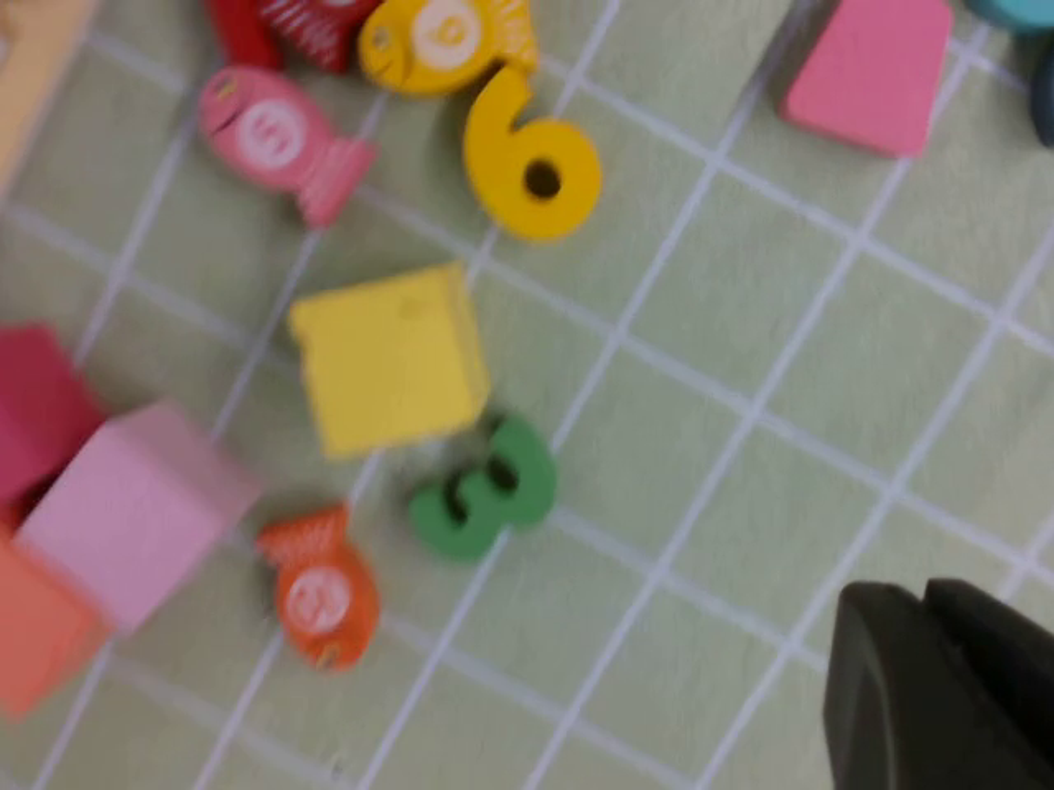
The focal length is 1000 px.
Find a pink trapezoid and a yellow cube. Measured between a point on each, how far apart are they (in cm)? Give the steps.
Pink trapezoid: pixel (872, 74), depth ≈ 22.7 cm
Yellow cube: pixel (392, 356), depth ≈ 21.8 cm
Difference in the image plane ≈ 12.4 cm
Depth difference = 22.7 - 21.8 = 0.9 cm
Total distance = √(difference in the image plane² + depth difference²) = √(12.4² + 0.9²) = 12.4 cm
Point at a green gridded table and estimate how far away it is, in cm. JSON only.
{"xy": [725, 496], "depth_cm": 25.3}
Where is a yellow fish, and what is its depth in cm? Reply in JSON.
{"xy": [447, 37], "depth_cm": 22.9}
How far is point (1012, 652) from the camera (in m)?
0.096
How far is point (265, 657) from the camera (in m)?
0.267
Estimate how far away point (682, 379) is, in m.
0.250
